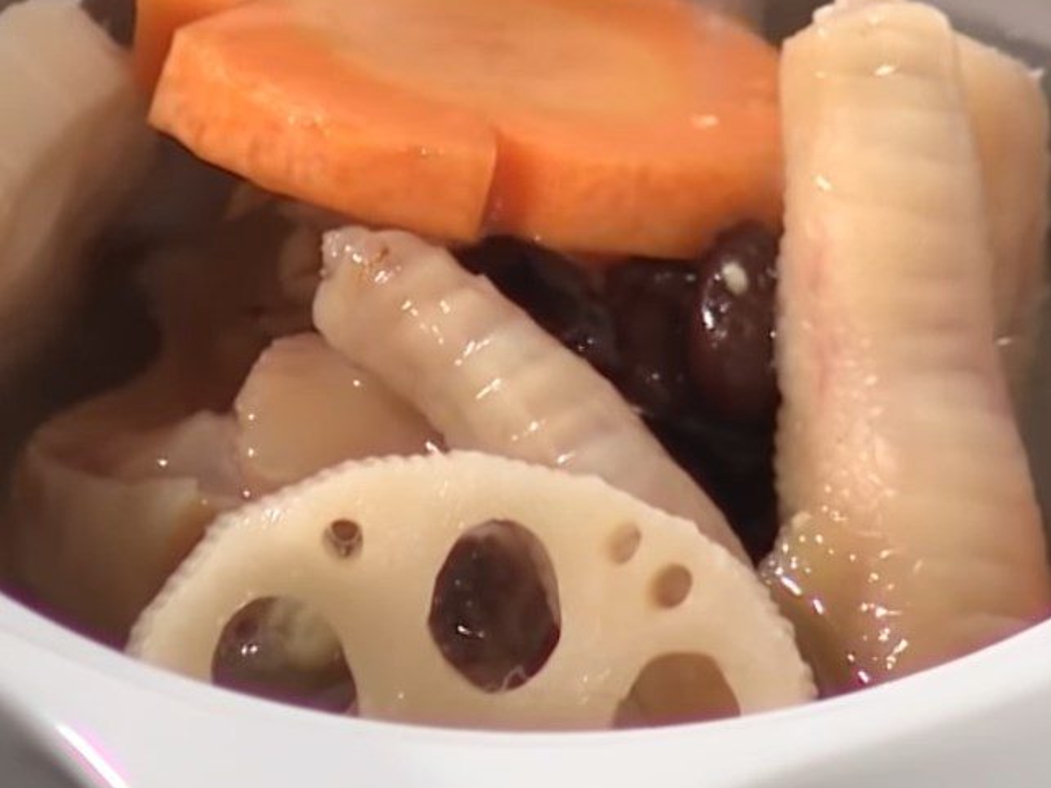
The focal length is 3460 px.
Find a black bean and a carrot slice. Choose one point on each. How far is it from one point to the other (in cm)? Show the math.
Black bean: at (736, 324), depth: about 28.4 cm
Carrot slice: at (460, 89), depth: about 30.1 cm
Difference across the image: about 3.1 cm
Depth difference = 30.1 - 28.4 = 1.7 cm
Straight-line distance = sqrt(difference across the image^2 + depth difference^2) = sqrt(3.1^2 + 1.7^2) = 3.5 cm
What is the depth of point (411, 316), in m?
0.277
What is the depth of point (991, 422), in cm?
27.5
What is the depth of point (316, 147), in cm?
28.9
